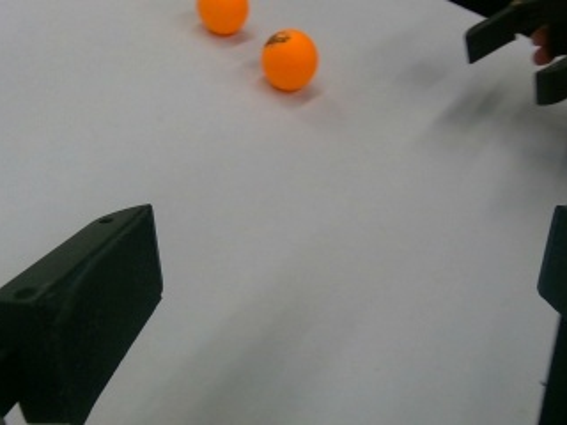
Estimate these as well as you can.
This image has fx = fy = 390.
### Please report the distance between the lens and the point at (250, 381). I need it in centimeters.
15.5 centimeters

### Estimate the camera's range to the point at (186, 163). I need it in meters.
0.222 meters

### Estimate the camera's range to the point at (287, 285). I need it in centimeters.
18.4 centimeters

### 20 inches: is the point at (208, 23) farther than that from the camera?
no

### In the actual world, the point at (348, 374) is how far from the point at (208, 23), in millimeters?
270 millimeters

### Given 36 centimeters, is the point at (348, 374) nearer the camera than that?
yes

